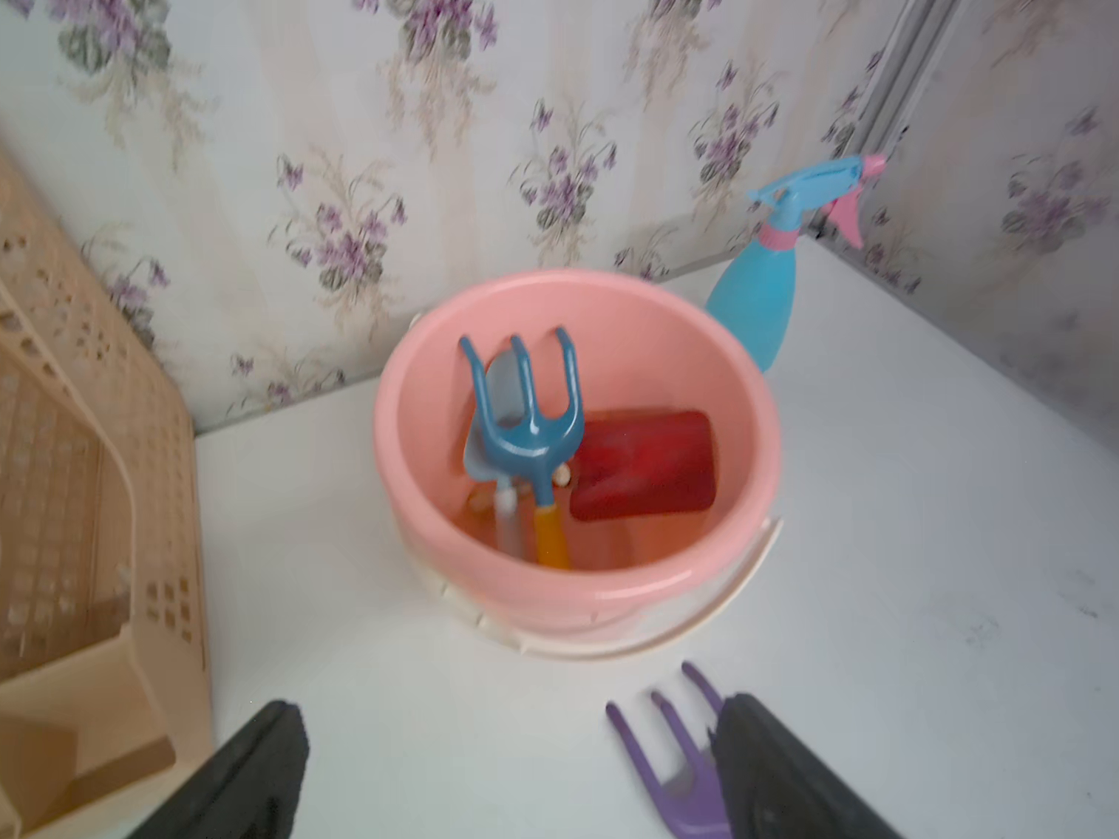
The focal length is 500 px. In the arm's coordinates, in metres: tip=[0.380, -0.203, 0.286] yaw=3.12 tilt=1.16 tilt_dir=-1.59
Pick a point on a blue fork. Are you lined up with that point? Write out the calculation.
Blue fork: at (530, 430)
Going straight down, the gripper lands at: (512, 826)
Offset right in the image: about 0.012 m
Offset up in the image: about 0.189 m
Image right, in the arm's axes = (cos(yaw), sin(yaw)) = (cos(3.12), sin(3.12)) = (-1.000, 0.022)
Image up, in the arm's axes = (-sin(yaw), cos(yaw)) = (-0.022, -1.000)
Move = offset right * image right + offset up * image up = 0.012 * (-1.000, 0.022) + 0.189 * (-0.022, -1.000) = (-0.016, -0.189) m
New position = tip + move = (0.380, -0.203) + (-0.016, -0.189) = (0.364, -0.392) m
Distance to move = sqrt((-0.016)^2 + (-0.189)^2) = 0.190 m
Lined up (within 0.02 m)? 0.190 >= 0.02, so no
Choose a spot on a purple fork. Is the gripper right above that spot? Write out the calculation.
Purple fork: at (699, 814)
Going straight down, the gripper lands at: (512, 826)
Offset right in the image: about 0.112 m
Offset up in the image: about 0.003 m
Image right, in the arm's axes = (cos(yaw), sin(yaw)) = (cos(3.12), sin(3.12)) = (-1.000, 0.022)
Image up, in the arm's axes = (-sin(yaw), cos(yaw)) = (-0.022, -1.000)
Move = offset right * image right + offset up * image up = 0.112 * (-1.000, 0.022) + 0.003 * (-0.022, -1.000) = (-0.112, -0.001) m
New position = tip + move = (0.380, -0.203) + (-0.112, -0.001) = (0.268, -0.204) m
Distance to move = sqrt((-0.112)^2 + (-0.001)^2) = 0.112 m
Lined up (within 0.02 m)? 0.112 >= 0.02, so no
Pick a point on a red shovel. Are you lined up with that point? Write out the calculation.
Red shovel: at (644, 467)
Going straight down, the gripper lands at: (512, 826)
Offset right in the image: about 0.084 m
Offset up in the image: about 0.163 m
Image right, in the arm's axes = (cos(yaw), sin(yaw)) = (cos(3.12), sin(3.12)) = (-1.000, 0.022)
Image up, in the arm's axes = (-sin(yaw), cos(yaw)) = (-0.022, -1.000)
Move = offset right * image right + offset up * image up = 0.084 * (-1.000, 0.022) + 0.163 * (-0.022, -1.000) = (-0.088, -0.161) m
New position = tip + move = (0.380, -0.203) + (-0.088, -0.161) = (0.292, -0.364) m
Distance to move = sqrt((-0.088)^2 + (-0.161)^2) = 0.183 m
Lined up (within 0.02 m)? 0.183 >= 0.02, so no
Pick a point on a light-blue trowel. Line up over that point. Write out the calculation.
Light-blue trowel: at (497, 389)
Going straight down, the gripper lands at: (512, 826)
Offset right in the image: about -0.010 m
Offset up in the image: about 0.213 m
Image right, in the arm's axes = (cos(yaw), sin(yaw)) = (cos(3.12), sin(3.12)) = (-1.000, 0.022)
Image up, in the arm's axes = (-sin(yaw), cos(yaw)) = (-0.022, -1.000)
Move = offset right * image right + offset up * image up = -0.010 * (-1.000, 0.022) + 0.213 * (-0.022, -1.000) = (0.005, -0.213) m
New position = tip + move = (0.380, -0.203) + (0.005, -0.213) = (0.385, -0.416) m
Distance to move = sqrt(0.005^2 + (-0.213)^2) = 0.213 m
Lined up already (within 0.02 m)? 0.213 >= 0.02, so no
